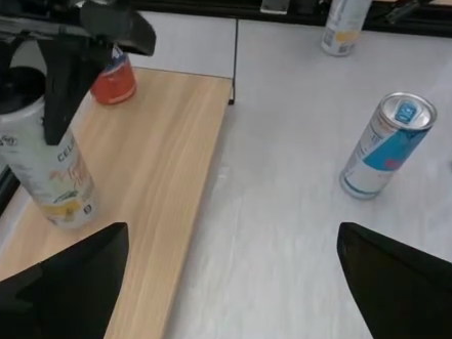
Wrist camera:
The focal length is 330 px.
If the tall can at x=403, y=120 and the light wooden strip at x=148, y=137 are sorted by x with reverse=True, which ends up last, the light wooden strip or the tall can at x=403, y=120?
The light wooden strip
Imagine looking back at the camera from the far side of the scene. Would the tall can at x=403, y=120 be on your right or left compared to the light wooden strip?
Left
